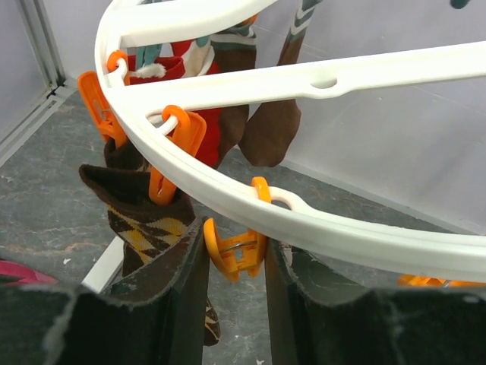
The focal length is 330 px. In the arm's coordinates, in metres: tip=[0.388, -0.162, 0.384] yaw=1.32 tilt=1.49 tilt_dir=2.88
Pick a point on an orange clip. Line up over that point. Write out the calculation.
Orange clip: at (250, 242)
Going straight down, the gripper lands at: (237, 224)
Gap right in the image ≈ 0.002 m
Gap up in the image ≈ -0.017 m
Image right, in the arm's axes = (cos(yaw), sin(yaw)) = (cos(1.32), sin(1.32)) = (0.248, 0.969)
Image up, in the arm's axes = (-sin(yaw), cos(yaw)) = (-0.969, 0.248)
Move = gap right * image right + gap up * image up = 0.002 * (0.248, 0.969) + (-0.017) * (-0.969, 0.248) = (0.017, -0.002) m
New position = tip + move = (0.388, -0.162) + (0.017, -0.002) = (0.405, -0.164) m
Distance to move = sqrt(0.017^2 + (-0.002)^2) = 0.017 m
Lined up already (within 0.02 m)? 0.017 < 0.02, so yes
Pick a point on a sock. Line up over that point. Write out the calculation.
Sock: at (272, 123)
Going straight down, the gripper lands at: (237, 224)
Gap right in the image ≈ 0.084 m
Gap up in the image ≈ 0.249 m
Image right, in the arm's axes = (cos(yaw), sin(yaw)) = (cos(1.32), sin(1.32)) = (0.248, 0.969)
Image up, in the arm's axes = (-sin(yaw), cos(yaw)) = (-0.969, 0.248)
Move = gap right * image right + gap up * image up = 0.084 * (0.248, 0.969) + 0.249 * (-0.969, 0.248) = (-0.220, 0.143) m
New position = tip + move = (0.388, -0.162) + (-0.220, 0.143) = (0.168, -0.019) m
Distance to move = sqrt((-0.220)^2 + 0.143^2) = 0.262 m
Lined up already (within 0.02 m)? 0.262 >= 0.02, so no
